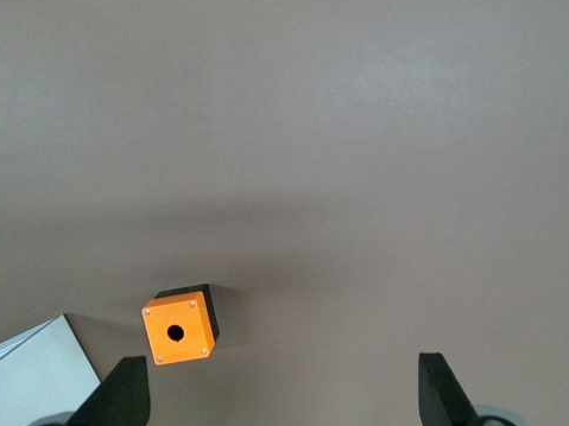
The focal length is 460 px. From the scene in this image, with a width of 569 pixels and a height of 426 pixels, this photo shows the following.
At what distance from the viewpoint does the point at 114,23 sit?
1.946 ft

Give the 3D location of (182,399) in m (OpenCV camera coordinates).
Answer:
(-0.147, 0.269, 0.685)

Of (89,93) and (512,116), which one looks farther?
(89,93)

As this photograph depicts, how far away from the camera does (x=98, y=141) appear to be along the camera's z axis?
2.048 feet

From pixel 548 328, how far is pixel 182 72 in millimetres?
604

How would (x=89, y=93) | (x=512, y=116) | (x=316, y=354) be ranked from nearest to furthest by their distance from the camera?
(x=512, y=116)
(x=89, y=93)
(x=316, y=354)

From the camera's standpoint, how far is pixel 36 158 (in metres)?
0.64

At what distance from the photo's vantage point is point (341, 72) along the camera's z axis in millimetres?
579

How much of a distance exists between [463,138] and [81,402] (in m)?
0.61

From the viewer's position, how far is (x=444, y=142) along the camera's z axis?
0.58 metres

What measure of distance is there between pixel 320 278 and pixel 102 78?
391 mm

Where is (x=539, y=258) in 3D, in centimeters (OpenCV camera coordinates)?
(34.5, 6.1, 60.0)

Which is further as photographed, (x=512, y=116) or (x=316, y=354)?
(x=316, y=354)

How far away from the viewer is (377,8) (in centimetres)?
56.0

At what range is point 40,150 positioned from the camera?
24.92 inches

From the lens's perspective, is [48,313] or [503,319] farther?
[48,313]

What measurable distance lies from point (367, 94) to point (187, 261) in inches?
13.06

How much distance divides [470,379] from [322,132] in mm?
405

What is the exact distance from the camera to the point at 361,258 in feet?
2.04

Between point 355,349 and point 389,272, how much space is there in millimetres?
121

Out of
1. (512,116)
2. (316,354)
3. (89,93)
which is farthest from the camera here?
(316,354)

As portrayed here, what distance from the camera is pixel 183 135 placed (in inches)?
24.12

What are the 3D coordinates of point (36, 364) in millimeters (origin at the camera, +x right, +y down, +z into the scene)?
(-297, 182, 576)
